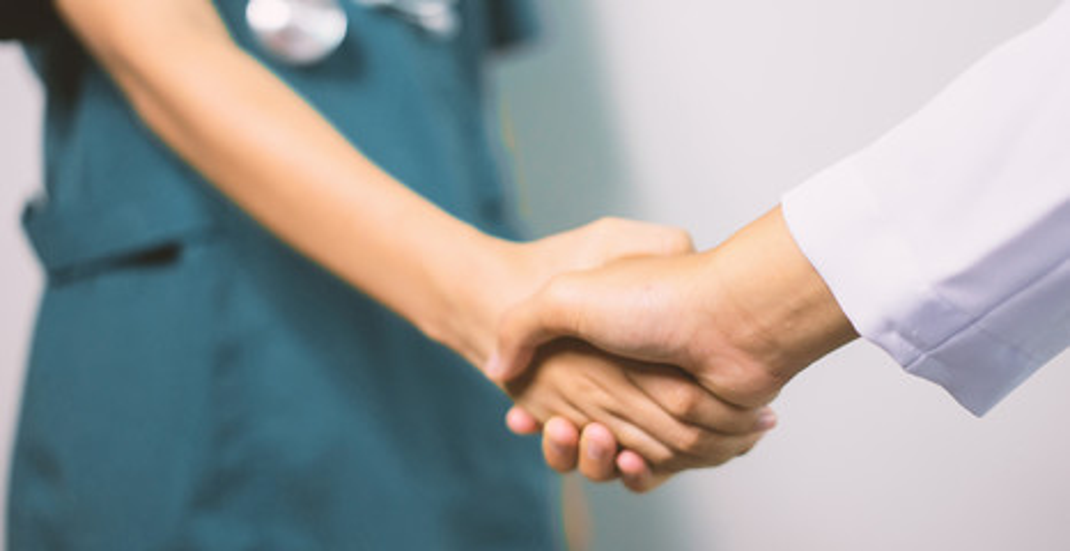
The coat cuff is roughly fourteen centimetres across.
